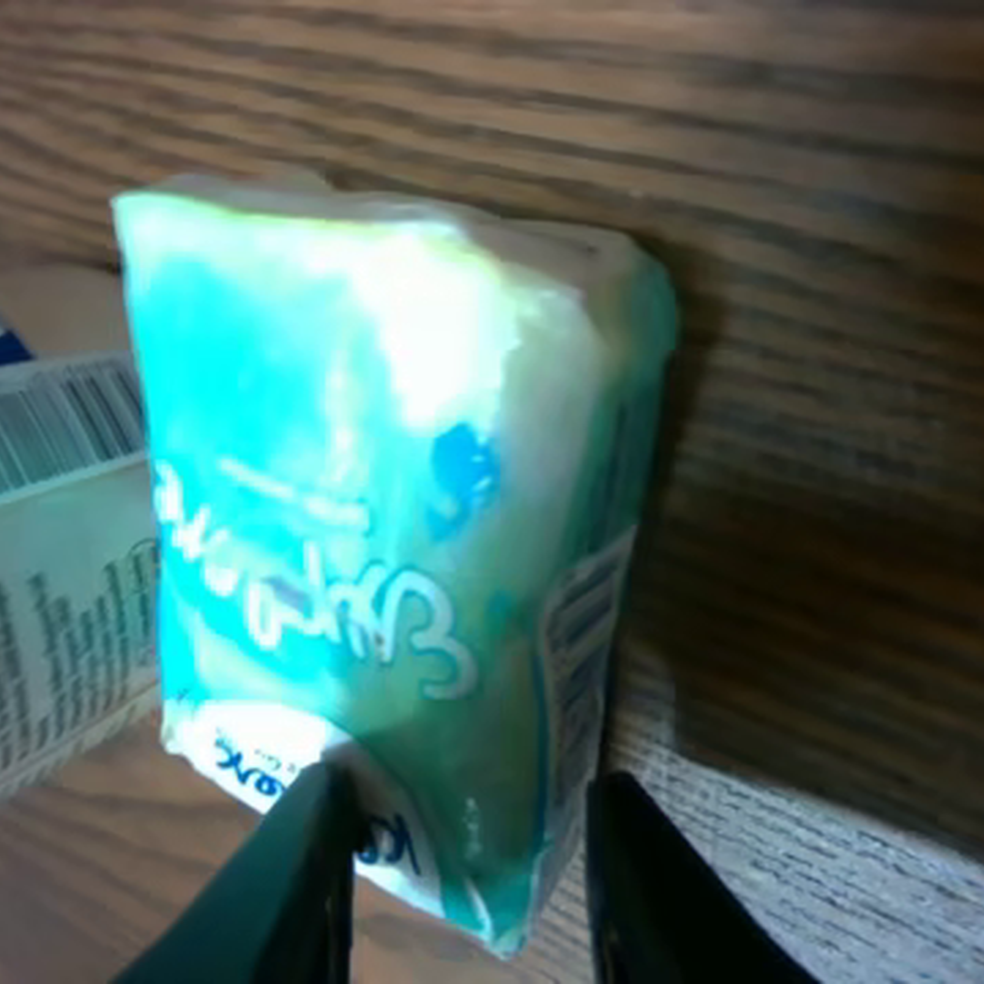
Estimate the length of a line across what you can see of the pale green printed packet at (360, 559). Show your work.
Real size ≈ 4.9 cm
Opposite edges: (160, 525), (618, 603)
Apparent size = √((618 − 160)² + (603 − 525)²) = 465 px
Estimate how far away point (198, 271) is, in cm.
8.4
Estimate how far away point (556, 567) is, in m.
0.078
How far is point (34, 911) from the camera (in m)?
0.227
